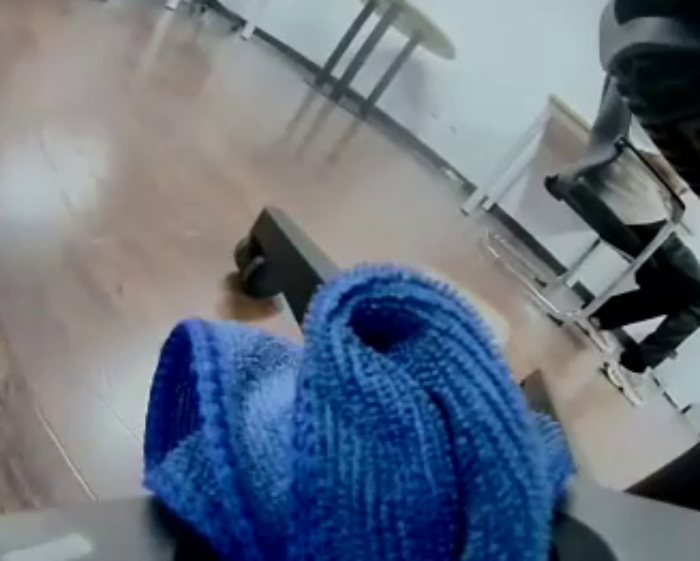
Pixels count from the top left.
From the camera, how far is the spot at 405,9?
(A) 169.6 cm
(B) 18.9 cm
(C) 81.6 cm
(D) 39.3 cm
A
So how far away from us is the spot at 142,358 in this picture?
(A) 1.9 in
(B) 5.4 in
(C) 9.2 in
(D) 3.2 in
C
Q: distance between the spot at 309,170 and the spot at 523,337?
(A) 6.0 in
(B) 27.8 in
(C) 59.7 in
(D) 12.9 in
B
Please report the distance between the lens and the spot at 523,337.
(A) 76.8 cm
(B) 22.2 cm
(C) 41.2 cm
A
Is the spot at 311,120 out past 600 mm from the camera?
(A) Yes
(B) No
A
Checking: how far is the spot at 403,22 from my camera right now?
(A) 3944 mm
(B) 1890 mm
B
